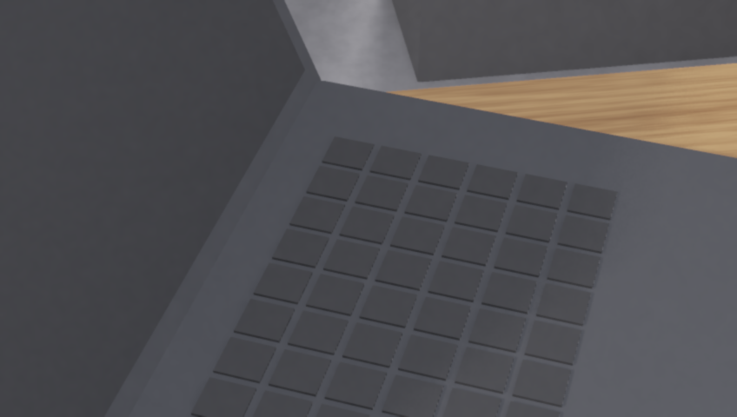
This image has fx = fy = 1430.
> I want to know how far the spot at pixel x=291, y=210 is from the spot at pixel x=128, y=182. Measure in mm. Roughly is fine. Tell me briefly.
About 81mm.
> Looking at this photo, would you say the spot at pixel x=497, y=128 is nearer to the camera than the spot at pixel x=205, y=312?
no
> Which one is deeper in the image, the spot at pixel x=94, y=364 or the spot at pixel x=291, y=210? Tell me briefly.
The spot at pixel x=291, y=210.
> Range to the spot at pixel x=128, y=182 (mm)? Roughly is fine. Tell me briefly.
I'd say 463mm.
> How far off is the spot at pixel x=128, y=234 from whoever took this picture (mm)? Roughly is fine. Tell me briefly.
The depth is 460mm.
